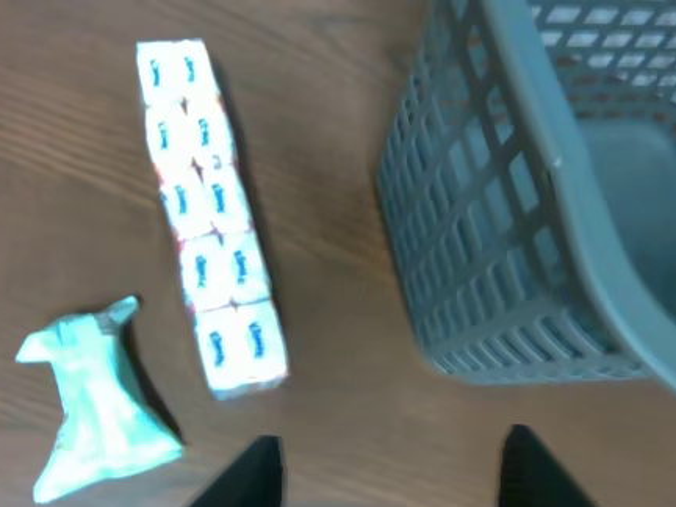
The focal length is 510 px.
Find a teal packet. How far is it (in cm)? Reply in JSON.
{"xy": [115, 443], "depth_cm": 32.4}
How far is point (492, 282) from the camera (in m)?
0.264
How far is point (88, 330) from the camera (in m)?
0.332
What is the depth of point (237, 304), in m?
0.335
